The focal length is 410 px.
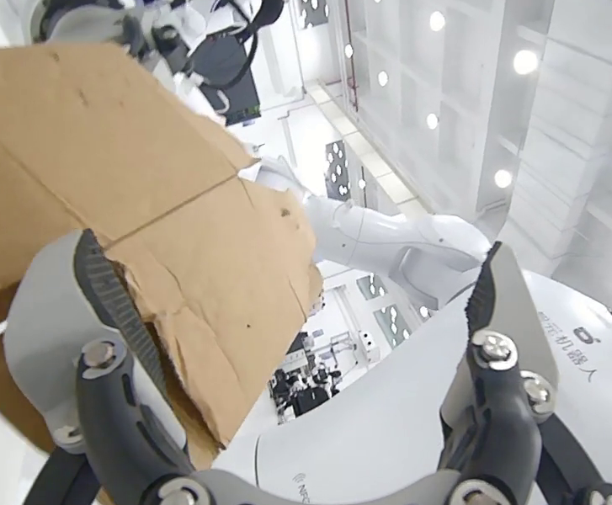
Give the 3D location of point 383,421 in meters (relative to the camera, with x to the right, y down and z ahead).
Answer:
(0.077, 0.168, 0.399)

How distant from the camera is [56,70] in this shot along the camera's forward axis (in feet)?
0.466

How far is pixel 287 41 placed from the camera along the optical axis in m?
6.534

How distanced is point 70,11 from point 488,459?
317 millimetres

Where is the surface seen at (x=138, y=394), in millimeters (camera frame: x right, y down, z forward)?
(-33, 28, 80)

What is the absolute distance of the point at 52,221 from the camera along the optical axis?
11.9 centimetres

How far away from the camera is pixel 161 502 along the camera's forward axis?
6.2cm

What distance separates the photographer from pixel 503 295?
10.0 centimetres

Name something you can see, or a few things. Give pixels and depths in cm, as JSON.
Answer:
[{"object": "carton", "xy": [55, 151], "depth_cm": 12.8}]

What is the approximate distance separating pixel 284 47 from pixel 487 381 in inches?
288.88

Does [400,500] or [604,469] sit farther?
[604,469]

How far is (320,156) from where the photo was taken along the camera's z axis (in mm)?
7066

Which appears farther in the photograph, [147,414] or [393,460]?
[393,460]

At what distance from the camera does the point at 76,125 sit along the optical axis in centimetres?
13.8

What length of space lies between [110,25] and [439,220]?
0.469 m

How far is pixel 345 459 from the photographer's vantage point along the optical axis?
38.6cm

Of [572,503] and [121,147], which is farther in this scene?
[121,147]

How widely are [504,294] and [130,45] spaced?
215 millimetres
